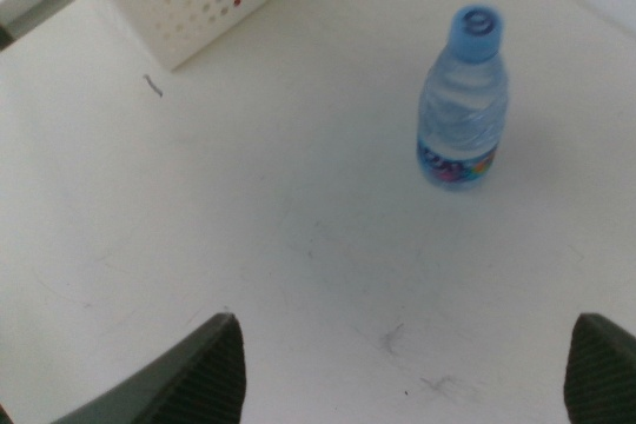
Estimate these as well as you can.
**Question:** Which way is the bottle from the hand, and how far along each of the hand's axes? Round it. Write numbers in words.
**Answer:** Right: two inches, up: one inch and forward: ten inches

